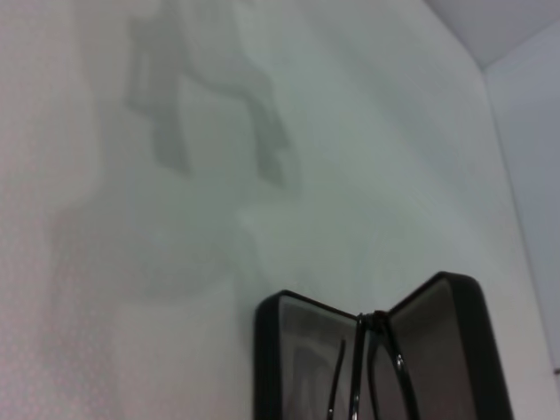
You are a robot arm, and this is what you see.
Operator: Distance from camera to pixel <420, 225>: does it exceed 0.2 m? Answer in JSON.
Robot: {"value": true}
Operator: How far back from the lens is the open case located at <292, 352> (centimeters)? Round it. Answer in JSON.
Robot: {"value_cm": 20}
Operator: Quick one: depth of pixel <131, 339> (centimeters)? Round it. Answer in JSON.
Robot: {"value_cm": 17}
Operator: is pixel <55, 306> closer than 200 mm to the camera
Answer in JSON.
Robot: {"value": true}
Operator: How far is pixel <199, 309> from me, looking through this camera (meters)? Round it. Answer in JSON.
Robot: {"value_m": 0.20}
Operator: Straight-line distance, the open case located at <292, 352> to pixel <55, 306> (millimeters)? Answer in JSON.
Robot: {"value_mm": 87}
